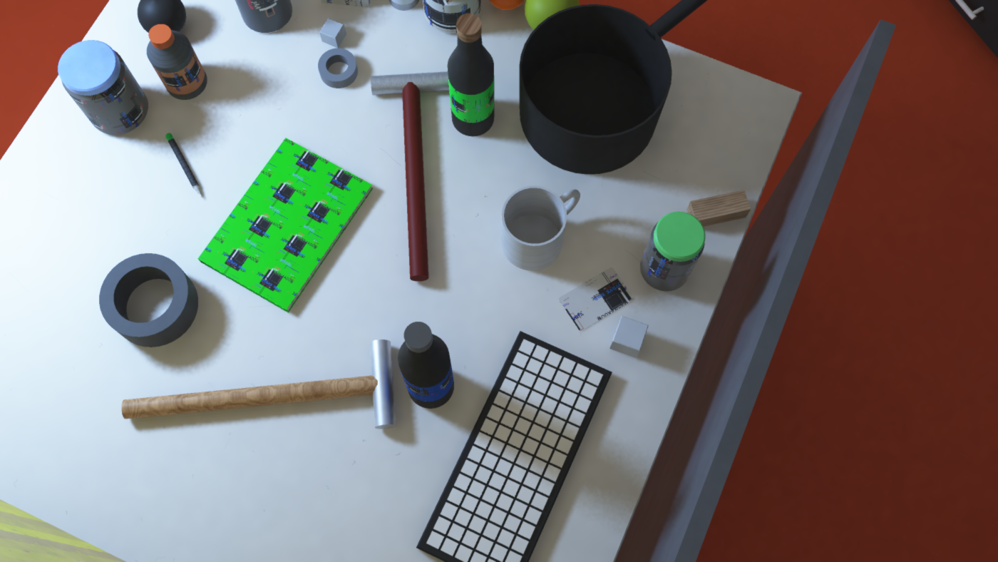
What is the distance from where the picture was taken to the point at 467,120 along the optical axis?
4.517ft

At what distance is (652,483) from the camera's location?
5.499 ft

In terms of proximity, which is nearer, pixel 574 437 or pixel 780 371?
pixel 574 437

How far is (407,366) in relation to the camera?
114.5 cm

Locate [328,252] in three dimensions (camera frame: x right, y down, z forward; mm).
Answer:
(-229, -39, 1359)

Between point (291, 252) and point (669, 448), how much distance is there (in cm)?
69.3

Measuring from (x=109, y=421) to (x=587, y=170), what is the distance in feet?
2.318

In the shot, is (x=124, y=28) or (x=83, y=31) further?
(x=83, y=31)

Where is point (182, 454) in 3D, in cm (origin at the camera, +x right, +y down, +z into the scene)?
(-39.7, 21.8, 126.9)

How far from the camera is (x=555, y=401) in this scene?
50.34 inches

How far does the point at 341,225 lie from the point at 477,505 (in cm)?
41.3

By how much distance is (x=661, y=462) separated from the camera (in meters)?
1.681

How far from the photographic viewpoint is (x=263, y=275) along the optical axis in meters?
1.334

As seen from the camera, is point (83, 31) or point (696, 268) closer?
point (696, 268)

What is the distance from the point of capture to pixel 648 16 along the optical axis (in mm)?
2198

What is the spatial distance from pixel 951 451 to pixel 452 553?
3.683ft

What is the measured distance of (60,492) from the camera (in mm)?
1253

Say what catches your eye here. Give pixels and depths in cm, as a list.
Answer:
- keyboard (516, 456): 125.5 cm
